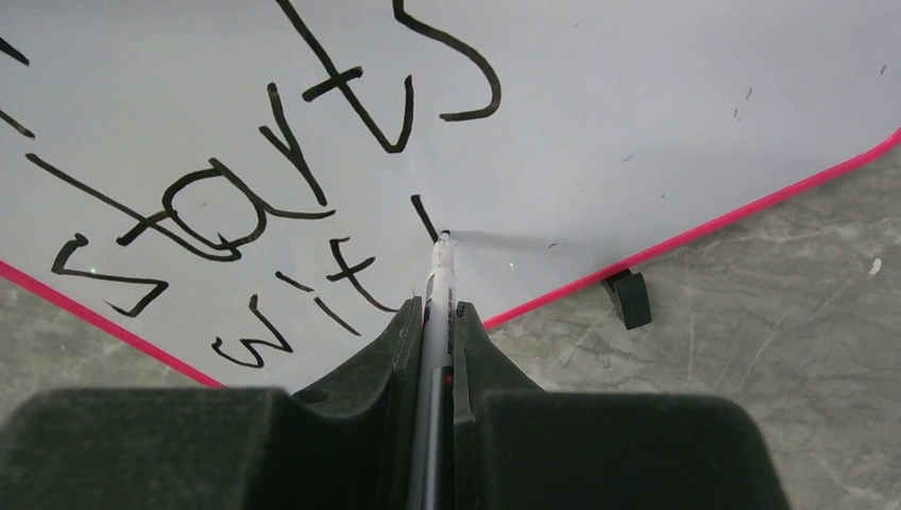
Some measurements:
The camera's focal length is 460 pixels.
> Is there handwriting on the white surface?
Yes, there is.
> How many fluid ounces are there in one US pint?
16 US fluid ounces.
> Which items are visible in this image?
A whiteboard with pink edging, a marker, dark gripper fingers, a small black block-like piece and a grey marbled surface are visible.
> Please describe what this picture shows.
A gripper holds a marker against a whiteboard with a pink edge, on which large dark letters have been written.
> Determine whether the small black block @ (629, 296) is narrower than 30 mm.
yes
